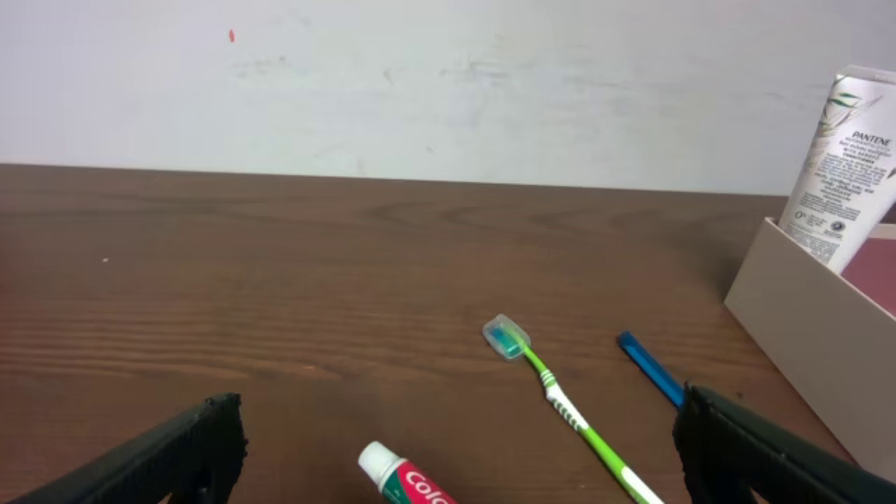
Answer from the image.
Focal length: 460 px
<question>Lateral offset, tool tip to the toothbrush at pixel (508, 340)?</question>
<answer>right 0.044 m</answer>
<question>Is the gripper more to the left than the red-and-teal toothpaste tube at pixel (384, 462) is? Return a boolean.</question>
<answer>false</answer>
<question>What's the along-axis gap between the gripper tips and the toothbrush at pixel (508, 340)?</question>
<answer>about 0.211 m</answer>
<question>From this vantage point, how far off is the red-and-teal toothpaste tube at pixel (384, 462)?</question>
<answer>about 0.244 m</answer>
<question>in my own camera frame should I move up or down so I'm pointing straight at the red-and-teal toothpaste tube at pixel (384, 462)</question>
<answer>down</answer>
